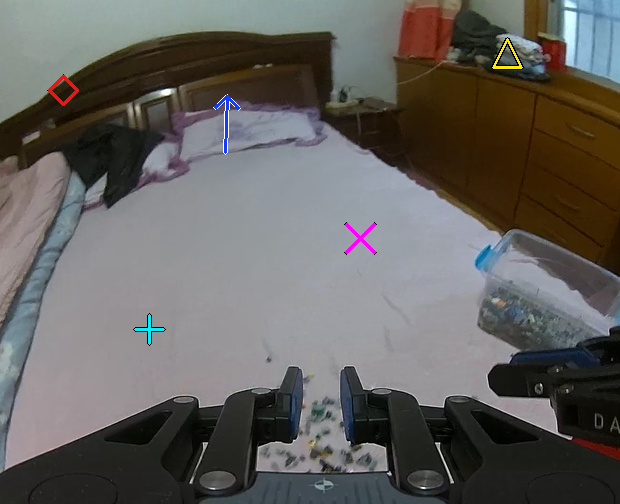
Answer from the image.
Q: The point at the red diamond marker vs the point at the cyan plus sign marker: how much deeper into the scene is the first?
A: 0.78 m farther.
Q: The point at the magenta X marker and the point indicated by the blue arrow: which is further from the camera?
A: My answer is the point indicated by the blue arrow.
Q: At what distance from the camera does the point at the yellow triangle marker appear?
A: 1.41 m.
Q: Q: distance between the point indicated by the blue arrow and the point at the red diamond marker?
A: That's roughly 0.95 m.
